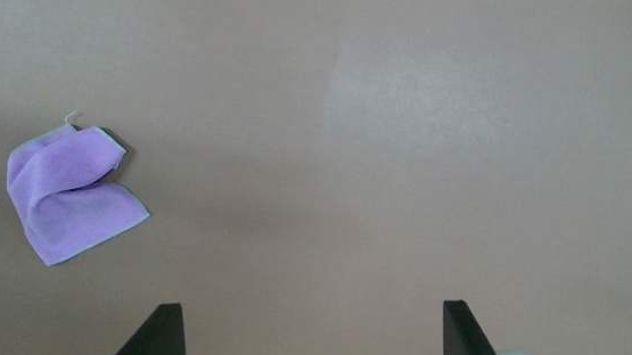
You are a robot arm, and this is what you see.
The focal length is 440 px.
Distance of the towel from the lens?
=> 59.6 centimeters
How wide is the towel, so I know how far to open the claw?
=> 13.4 centimeters
